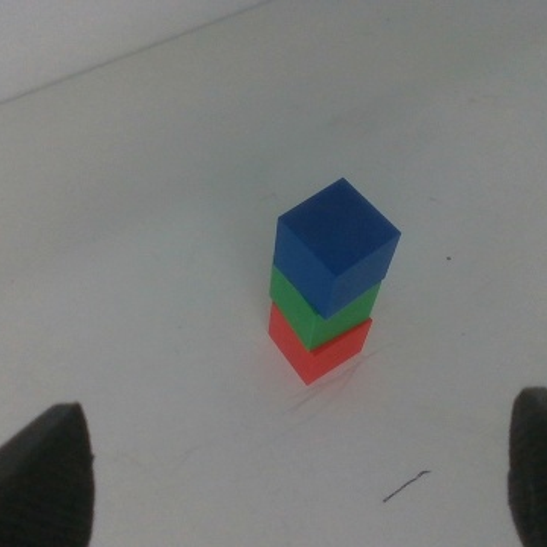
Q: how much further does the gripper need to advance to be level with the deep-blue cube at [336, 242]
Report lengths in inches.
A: 10.1 inches.
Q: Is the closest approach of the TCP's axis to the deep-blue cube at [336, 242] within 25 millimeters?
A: No.
